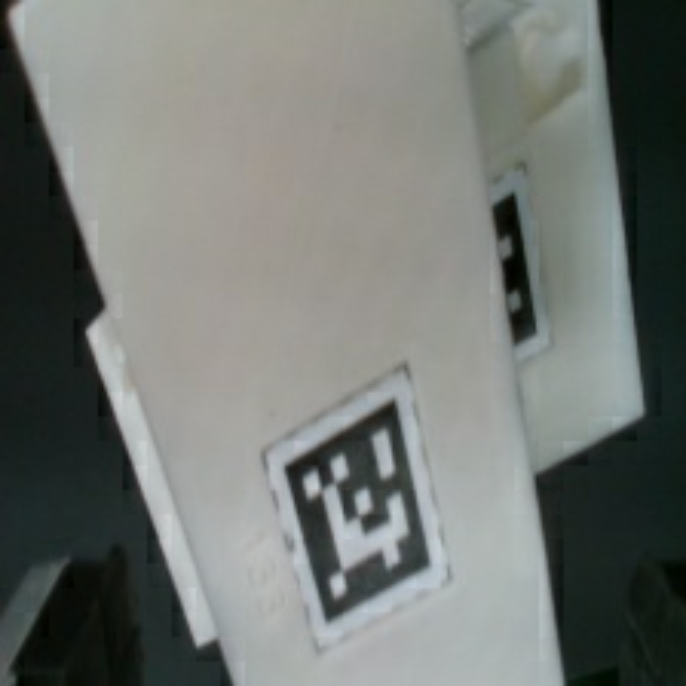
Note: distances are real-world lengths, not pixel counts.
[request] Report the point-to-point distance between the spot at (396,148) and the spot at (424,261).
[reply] 0.4 in
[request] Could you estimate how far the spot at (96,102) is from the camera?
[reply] 2.6 in
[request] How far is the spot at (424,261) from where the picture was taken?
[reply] 2.9 in
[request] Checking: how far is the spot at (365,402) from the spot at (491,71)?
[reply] 1.9 in
